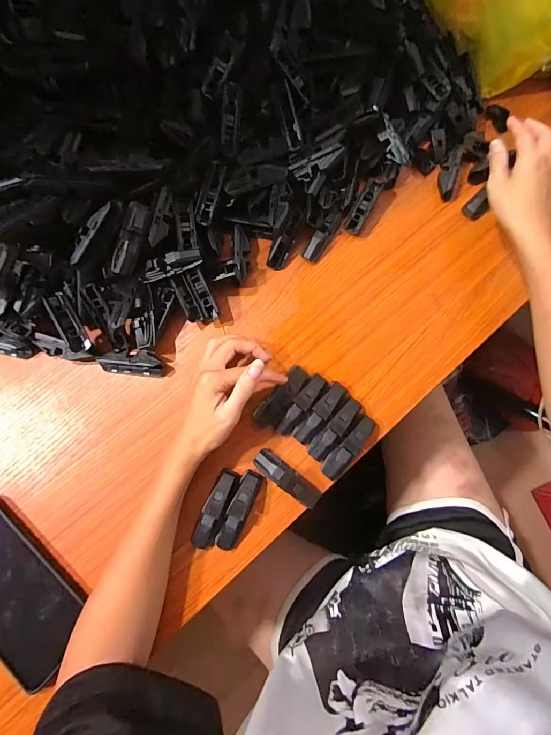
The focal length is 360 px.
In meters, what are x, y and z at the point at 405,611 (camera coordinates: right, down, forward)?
(0.147, 0.268, 0.428)

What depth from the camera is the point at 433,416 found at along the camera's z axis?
1.829 ft

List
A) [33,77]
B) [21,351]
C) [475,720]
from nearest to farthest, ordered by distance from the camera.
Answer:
[475,720] → [33,77] → [21,351]

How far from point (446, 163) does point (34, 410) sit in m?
0.57

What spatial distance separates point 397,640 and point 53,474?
393mm

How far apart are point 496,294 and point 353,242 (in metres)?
0.18

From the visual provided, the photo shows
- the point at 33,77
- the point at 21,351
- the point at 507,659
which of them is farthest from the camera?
the point at 21,351

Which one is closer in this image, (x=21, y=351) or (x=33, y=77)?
(x=33, y=77)

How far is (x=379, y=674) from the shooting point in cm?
37.0

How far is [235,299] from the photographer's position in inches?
16.56

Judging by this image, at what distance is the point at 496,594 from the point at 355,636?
0.595 feet

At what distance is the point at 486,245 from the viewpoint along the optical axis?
0.42 metres

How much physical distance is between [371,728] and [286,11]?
2.179 feet

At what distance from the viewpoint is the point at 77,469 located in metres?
0.40

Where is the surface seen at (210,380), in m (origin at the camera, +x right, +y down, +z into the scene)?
(-0.059, 0.009, 0.344)

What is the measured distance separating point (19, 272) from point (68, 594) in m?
0.32

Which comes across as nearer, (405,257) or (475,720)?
(475,720)

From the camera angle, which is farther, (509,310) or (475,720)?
(509,310)

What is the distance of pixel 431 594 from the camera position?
0.44 m

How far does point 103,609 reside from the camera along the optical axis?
0.33m

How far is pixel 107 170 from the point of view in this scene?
0.35 m

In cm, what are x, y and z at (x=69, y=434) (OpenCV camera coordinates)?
(-21.6, 6.7, 40.8)

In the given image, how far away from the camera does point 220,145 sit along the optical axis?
0.39m
